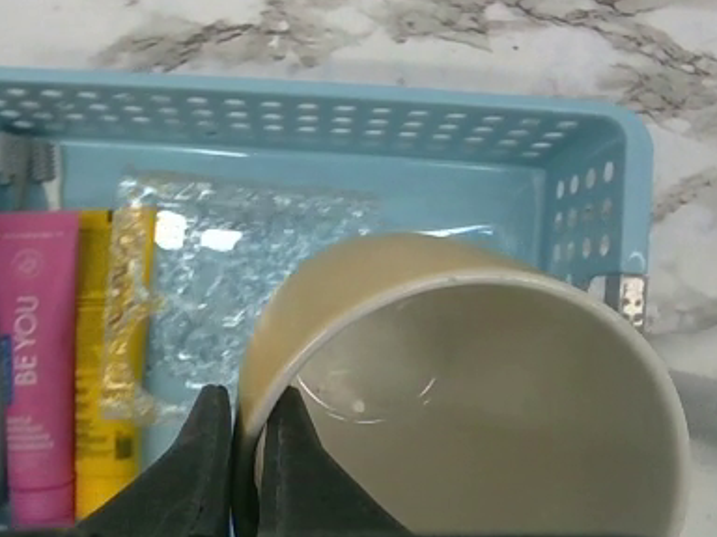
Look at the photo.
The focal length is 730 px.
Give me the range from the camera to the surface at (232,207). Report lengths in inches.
The depth is 14.2 inches.
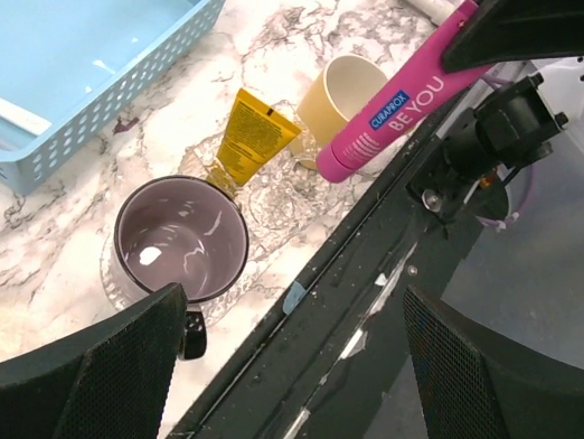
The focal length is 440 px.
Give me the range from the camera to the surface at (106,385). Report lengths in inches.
The depth is 3.7 inches.
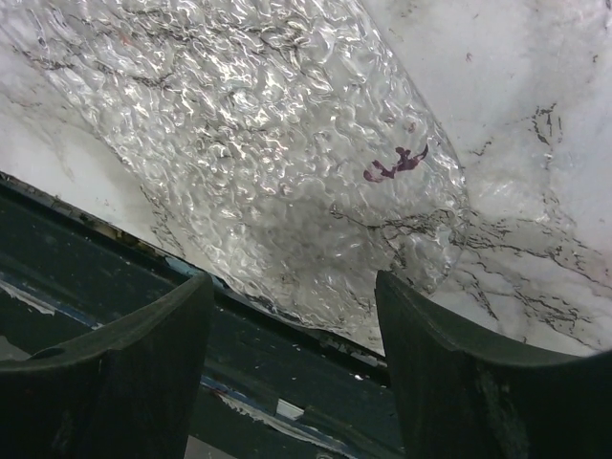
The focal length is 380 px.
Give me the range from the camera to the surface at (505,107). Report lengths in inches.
The depth is 4.8 inches.
